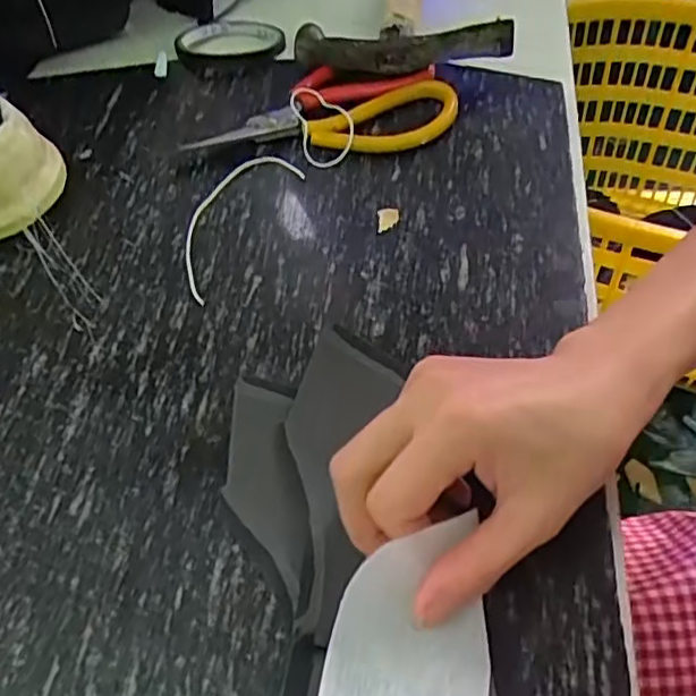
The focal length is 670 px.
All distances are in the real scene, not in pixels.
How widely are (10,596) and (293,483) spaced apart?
0.128 m

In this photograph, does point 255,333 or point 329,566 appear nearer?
point 329,566

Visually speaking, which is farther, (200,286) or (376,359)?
(200,286)

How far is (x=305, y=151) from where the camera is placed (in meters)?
0.424

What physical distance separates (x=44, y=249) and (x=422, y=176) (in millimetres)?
230

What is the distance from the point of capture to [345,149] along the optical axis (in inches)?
16.54

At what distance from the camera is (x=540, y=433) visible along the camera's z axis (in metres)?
0.239

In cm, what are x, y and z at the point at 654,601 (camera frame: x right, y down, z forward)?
(17.4, 14.4, 38.3)

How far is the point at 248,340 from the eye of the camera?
0.351m

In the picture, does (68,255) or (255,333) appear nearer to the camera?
(255,333)

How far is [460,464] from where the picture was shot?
0.237 m

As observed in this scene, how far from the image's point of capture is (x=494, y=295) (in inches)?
14.05

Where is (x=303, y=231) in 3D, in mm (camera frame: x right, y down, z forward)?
(-26, -67, 391)

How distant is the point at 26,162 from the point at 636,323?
33.5 centimetres

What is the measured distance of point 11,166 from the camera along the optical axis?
37.5 cm

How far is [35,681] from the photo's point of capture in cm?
26.6

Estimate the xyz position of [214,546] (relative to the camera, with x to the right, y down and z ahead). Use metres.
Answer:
(-0.058, 0.086, 0.291)

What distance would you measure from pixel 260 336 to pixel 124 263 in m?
0.100

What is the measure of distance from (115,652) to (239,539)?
6.5cm

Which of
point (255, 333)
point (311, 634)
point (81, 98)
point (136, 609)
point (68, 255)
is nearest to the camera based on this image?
point (311, 634)

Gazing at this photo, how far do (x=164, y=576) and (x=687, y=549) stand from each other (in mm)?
316

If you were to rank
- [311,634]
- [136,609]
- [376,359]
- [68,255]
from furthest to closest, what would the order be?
[68,255] > [376,359] > [136,609] > [311,634]

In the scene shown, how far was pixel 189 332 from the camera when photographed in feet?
1.170
